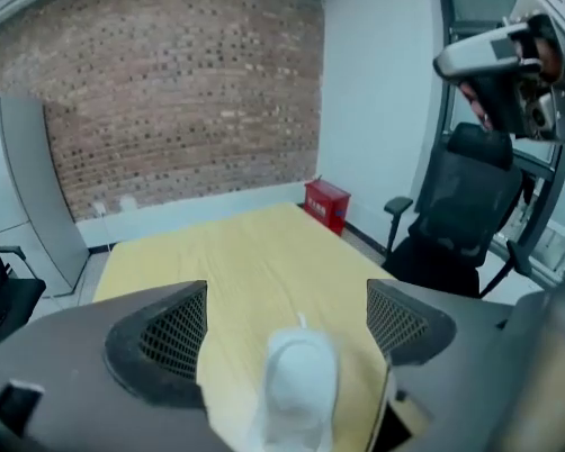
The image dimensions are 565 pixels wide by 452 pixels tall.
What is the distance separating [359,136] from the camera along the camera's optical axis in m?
1.228

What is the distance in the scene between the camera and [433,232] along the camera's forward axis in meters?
0.728

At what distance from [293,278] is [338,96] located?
1.656m

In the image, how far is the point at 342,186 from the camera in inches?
62.98

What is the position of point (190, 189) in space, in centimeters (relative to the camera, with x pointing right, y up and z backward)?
(-81.8, 30.8, -138.2)

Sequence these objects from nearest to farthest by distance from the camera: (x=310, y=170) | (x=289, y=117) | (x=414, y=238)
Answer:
(x=414, y=238), (x=289, y=117), (x=310, y=170)

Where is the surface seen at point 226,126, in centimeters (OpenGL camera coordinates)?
(-47.5, 82.2, -123.1)

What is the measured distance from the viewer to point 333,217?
1.201m

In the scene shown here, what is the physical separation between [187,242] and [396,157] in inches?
52.22

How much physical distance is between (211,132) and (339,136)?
3.821ft

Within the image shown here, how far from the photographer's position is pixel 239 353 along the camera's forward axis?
0.222m

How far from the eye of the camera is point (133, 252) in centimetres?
36.7

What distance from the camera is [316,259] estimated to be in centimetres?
37.6

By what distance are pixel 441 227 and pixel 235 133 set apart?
160.6 cm

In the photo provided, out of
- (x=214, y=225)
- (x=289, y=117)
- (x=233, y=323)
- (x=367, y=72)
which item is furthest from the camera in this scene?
(x=289, y=117)

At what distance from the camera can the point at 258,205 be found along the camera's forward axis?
178.4cm

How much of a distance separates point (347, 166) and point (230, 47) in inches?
57.23

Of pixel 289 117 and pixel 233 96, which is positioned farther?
pixel 289 117

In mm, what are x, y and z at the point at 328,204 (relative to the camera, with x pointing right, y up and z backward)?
(318, 150, -1152)

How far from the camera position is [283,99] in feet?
4.231

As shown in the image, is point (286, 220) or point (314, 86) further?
point (314, 86)

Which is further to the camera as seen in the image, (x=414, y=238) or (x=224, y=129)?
(x=224, y=129)

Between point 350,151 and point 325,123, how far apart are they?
444 mm
